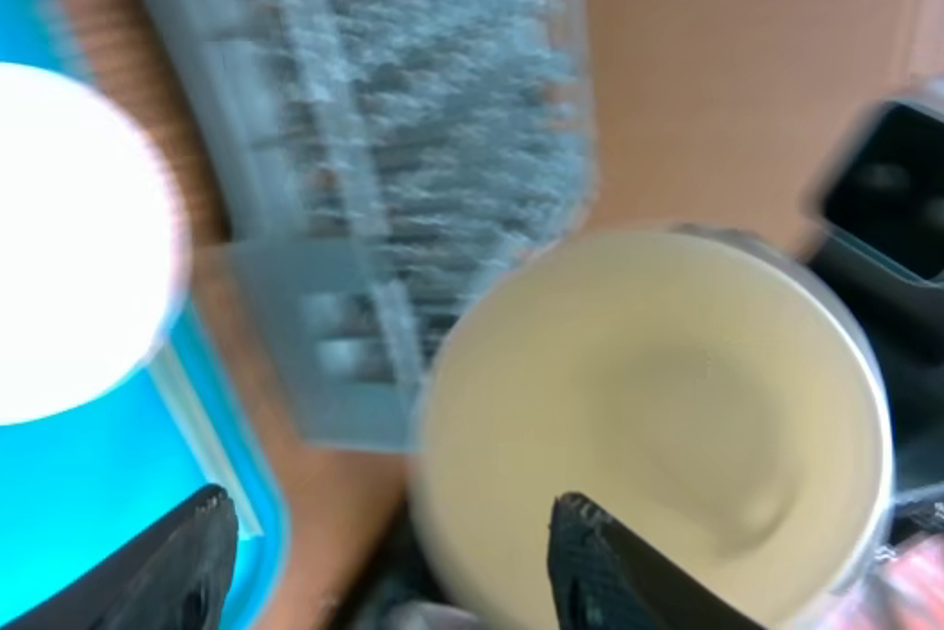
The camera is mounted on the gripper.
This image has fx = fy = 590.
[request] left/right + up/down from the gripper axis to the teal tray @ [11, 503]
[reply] 15.9cm to the left, 10.7cm down.
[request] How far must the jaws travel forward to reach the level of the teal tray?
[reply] 10.9cm.
